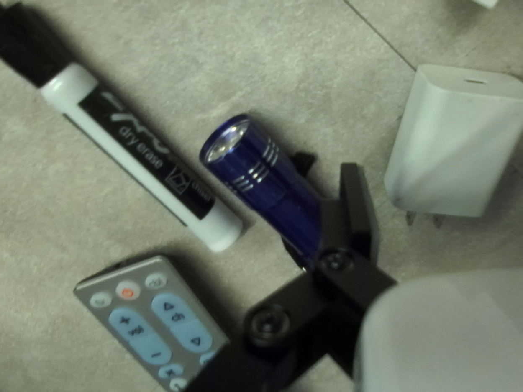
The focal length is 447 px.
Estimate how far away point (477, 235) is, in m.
0.219
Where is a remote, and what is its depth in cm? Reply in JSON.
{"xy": [151, 317], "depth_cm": 21.0}
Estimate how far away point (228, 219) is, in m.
0.189
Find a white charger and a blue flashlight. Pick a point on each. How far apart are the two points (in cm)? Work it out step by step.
White charger: pixel (456, 145), depth ≈ 15.8 cm
Blue flashlight: pixel (261, 179), depth ≈ 16.4 cm
Offset in the image plane ≈ 7.1 cm
Depth offset = 16.4 - 15.8 = 0.6 cm
Distance = √(offset in the image plane² + depth offset²) = √(7.1² + 0.6²) = 7.1 cm
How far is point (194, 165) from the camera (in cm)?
18.8
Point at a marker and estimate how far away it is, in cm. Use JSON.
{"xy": [135, 154], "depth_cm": 16.4}
